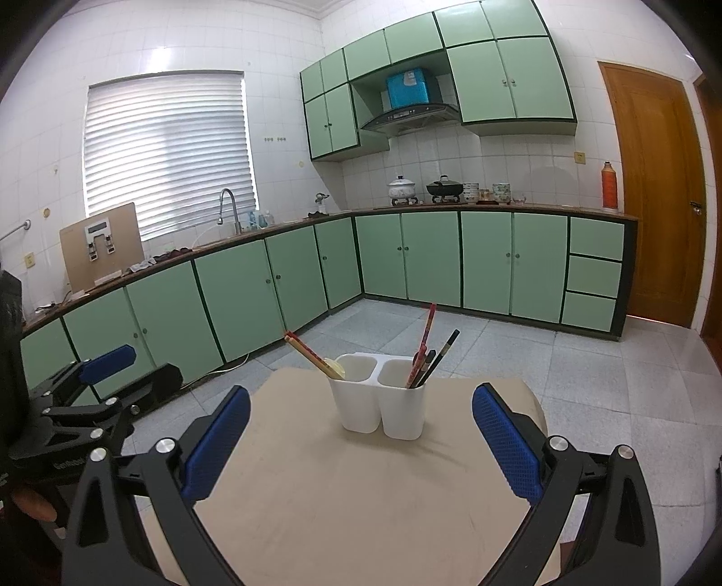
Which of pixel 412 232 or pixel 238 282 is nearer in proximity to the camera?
pixel 238 282

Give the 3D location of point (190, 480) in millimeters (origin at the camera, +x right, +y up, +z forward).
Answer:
(-53, -54, 61)

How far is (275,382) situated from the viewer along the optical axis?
0.620 m

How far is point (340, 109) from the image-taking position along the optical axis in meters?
2.013

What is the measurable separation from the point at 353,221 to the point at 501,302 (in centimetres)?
137.3

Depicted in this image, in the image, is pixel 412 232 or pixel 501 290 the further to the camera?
pixel 412 232

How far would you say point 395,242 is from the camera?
212.3cm

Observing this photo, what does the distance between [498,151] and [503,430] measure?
235.9cm

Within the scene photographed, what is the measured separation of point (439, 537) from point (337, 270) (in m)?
2.114

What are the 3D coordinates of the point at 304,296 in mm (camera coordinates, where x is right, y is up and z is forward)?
(-417, 75, 2003)

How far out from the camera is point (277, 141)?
7.089ft

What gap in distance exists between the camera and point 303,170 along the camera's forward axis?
2.448 meters

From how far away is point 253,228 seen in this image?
2146mm

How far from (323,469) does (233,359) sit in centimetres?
148.7

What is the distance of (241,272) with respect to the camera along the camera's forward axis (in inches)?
62.43

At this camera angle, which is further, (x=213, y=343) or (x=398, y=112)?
(x=398, y=112)

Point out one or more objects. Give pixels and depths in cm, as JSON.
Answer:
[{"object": "beige table", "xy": [362, 495], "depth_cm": 32.5}, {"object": "white two-compartment utensil holder", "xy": [378, 401], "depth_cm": 40.2}]

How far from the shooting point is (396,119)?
1.758 metres
